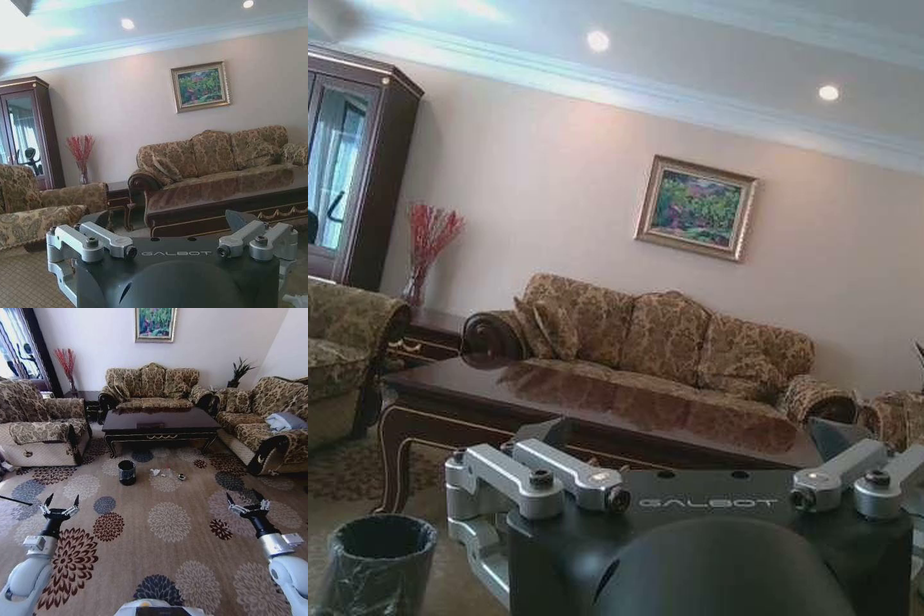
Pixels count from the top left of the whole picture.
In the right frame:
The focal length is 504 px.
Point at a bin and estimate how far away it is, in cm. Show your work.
Position in the image: (375, 564)
Endpoints: (329, 559), (426, 582)
Size in pixels = √((426 − 329)² + (582 − 559)²) = 100 px
Physical size ≈ 22.0 cm
Distance from the camera = focal length × physical size / size in pixels = 504 × 22.0 / 100 = 110.9 cm
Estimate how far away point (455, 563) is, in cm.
155.6
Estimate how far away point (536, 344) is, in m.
2.940
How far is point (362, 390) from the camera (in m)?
2.246
